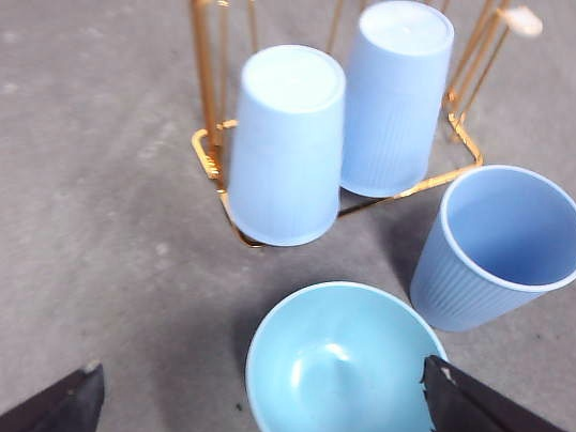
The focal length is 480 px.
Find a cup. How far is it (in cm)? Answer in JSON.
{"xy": [508, 241], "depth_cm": 32.9}
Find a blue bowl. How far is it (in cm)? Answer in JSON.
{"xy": [338, 352], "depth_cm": 34.0}
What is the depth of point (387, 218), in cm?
40.8
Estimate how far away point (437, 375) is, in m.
0.11
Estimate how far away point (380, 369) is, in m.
0.33
